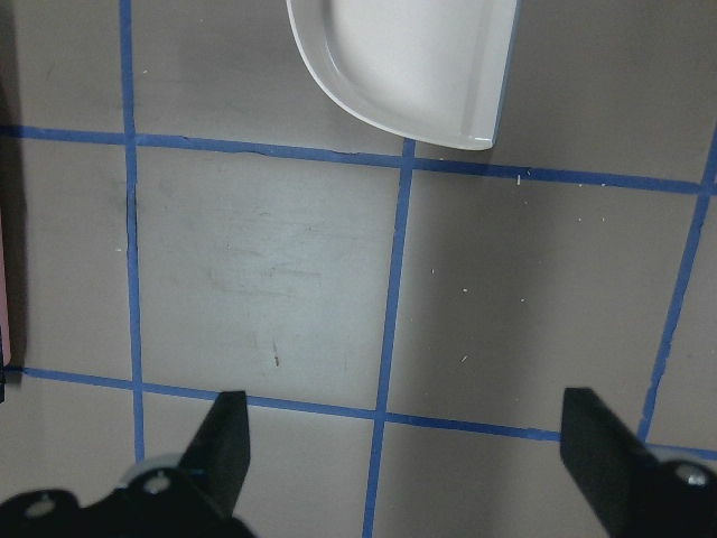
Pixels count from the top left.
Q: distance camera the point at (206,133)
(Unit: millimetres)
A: 446 mm
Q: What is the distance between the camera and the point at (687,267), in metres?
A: 0.44 m
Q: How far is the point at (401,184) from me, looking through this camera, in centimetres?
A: 44 cm
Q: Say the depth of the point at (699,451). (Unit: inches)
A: 19 in
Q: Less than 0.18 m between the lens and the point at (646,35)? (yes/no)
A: no
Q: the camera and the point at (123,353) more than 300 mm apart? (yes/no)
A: yes
